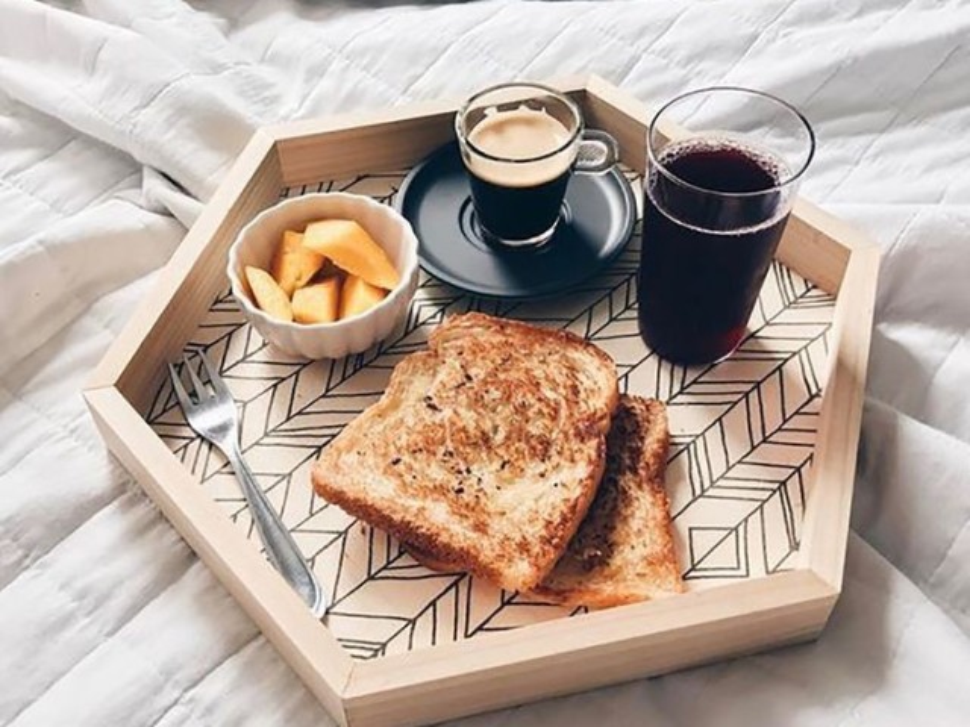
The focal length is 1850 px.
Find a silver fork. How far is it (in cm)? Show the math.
Position in the image: (226, 436)
Endpoints: (184, 358), (320, 615)
Span in pixels = √((320 − 184)² + (615 − 358)²) = 291 px
Real span ≈ 13.9 cm
Distance from the camera = focal length × real span / span in pixels = 1850 × 13.9 / 291 = 88.4 cm
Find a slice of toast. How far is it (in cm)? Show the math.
Position in the image: (482, 447)
Endpoints: (352, 514), (616, 374)
Span in pixels = √((616 − 352)² + (514 − 374)²) = 299 px
Real span ≈ 14.1 cm
Distance from the camera = focal length × real span / span in pixels = 1850 × 14.1 / 299 = 87.2 cm
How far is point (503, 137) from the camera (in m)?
0.977
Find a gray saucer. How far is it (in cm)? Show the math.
Position in the image: (500, 265)
Endpoints: (397, 208), (628, 238)
Span in pixels = √((628 − 397)² + (238 − 208)²) = 233 px
Real span ≈ 12.4 cm
Distance from the camera = focal length × real span / span in pixels = 1850 × 12.4 / 233 = 98.5 cm
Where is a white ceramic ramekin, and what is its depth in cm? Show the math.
Position in the image: (338, 330)
Endpoints: (228, 273), (417, 271)
Span in pixels = √((417 − 228)² + (273 − 271)²) = 189 px
Real span ≈ 9.7 cm
Distance from the camera = focal length × real span / span in pixels = 1850 × 9.7 / 189 = 94.9 cm
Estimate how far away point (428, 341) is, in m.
0.946
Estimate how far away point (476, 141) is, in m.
0.976
